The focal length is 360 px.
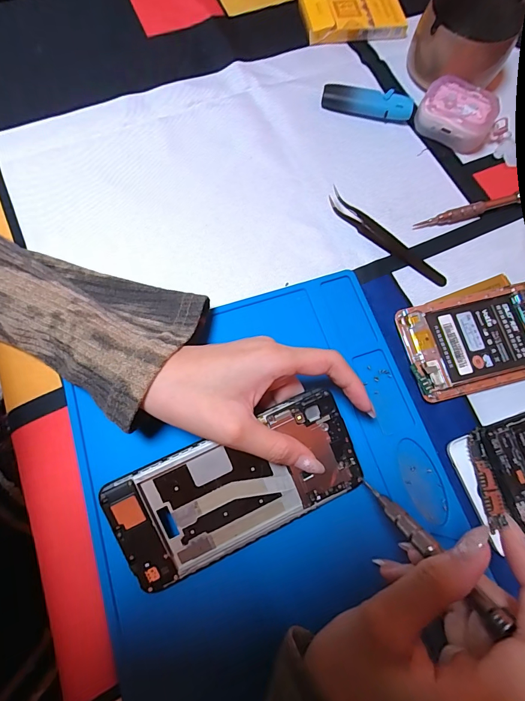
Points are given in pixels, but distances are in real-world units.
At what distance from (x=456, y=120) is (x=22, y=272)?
0.363m

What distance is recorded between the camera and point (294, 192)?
313mm

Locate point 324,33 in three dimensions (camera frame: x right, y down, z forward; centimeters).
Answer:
(6.1, -31.3, 35.7)

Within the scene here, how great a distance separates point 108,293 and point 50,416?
9.5 centimetres

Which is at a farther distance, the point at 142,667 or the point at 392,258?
the point at 392,258

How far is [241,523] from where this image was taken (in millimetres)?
225

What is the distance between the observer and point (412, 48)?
35.5 centimetres

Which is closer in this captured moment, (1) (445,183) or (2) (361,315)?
(2) (361,315)

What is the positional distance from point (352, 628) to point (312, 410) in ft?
0.361

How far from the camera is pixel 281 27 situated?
369 mm

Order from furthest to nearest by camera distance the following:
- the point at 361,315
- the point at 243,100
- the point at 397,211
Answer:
the point at 243,100 → the point at 397,211 → the point at 361,315

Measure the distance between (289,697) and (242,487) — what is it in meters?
0.099

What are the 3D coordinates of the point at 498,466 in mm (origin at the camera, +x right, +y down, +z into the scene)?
(156, 77, 239)

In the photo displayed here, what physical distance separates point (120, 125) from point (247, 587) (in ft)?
1.255

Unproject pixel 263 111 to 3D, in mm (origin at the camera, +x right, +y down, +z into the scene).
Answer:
(1, -224, 340)

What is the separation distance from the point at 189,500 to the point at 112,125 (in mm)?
324

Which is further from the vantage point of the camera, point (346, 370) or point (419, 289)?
point (419, 289)

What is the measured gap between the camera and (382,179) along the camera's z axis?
320mm

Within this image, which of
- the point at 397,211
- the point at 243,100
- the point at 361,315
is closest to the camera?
the point at 361,315

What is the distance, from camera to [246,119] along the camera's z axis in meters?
0.333

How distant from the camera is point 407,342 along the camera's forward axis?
0.874ft

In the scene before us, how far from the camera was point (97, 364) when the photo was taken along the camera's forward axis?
0.205m

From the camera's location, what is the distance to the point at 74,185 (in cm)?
31.3
